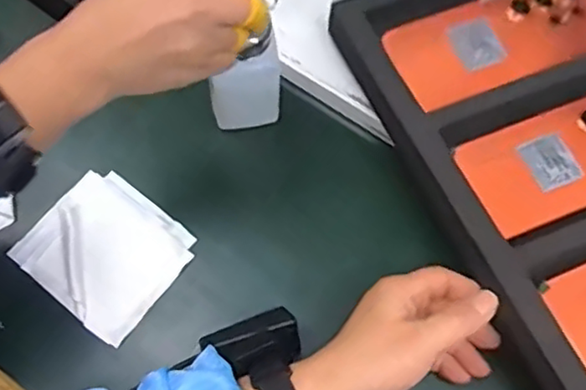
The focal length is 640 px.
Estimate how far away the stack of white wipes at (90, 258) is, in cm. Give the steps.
Opposite edges: (51, 206), (160, 297)
Physical size ≈ 11.2 cm
Apparent size = √((160 − 51)² + (297 − 206)²) = 142 px
Depth = focal length × physical size / apparent size = 640 × 11.2 / 142 = 50.5 cm
